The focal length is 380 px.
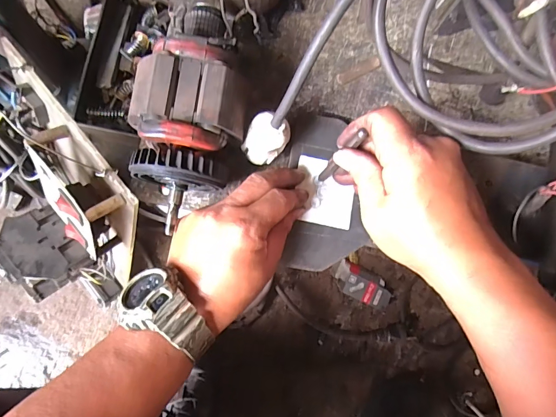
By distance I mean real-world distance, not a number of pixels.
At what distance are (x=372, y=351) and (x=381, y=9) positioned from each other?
1.781ft

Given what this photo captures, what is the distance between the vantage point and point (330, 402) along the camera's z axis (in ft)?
2.061

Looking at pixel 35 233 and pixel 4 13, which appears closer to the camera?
pixel 4 13

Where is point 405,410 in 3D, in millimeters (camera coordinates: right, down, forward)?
(191, 304, 574)

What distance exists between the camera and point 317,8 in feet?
1.255

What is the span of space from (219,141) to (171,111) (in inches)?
1.66

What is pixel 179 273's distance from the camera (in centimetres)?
28.8

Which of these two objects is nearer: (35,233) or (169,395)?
(169,395)

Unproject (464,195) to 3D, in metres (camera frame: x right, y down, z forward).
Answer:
(0.118, -0.008, 0.245)

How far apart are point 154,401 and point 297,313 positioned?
41.3cm

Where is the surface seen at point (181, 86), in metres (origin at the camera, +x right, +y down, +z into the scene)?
(-0.073, -0.092, 0.284)

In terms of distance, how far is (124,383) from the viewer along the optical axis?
0.240 m

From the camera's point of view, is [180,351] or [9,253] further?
[9,253]

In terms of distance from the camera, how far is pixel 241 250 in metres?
0.275

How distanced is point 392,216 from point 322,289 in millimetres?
421

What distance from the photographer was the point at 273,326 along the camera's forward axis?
0.637m

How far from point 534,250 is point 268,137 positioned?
0.229 m

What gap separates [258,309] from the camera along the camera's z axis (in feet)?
2.071

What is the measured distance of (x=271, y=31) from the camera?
37.1 centimetres

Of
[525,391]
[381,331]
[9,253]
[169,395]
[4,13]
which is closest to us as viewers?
[525,391]

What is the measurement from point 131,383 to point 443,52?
0.401m

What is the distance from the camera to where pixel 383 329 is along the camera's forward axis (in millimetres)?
643

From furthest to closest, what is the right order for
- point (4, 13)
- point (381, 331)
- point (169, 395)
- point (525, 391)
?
point (381, 331)
point (4, 13)
point (169, 395)
point (525, 391)
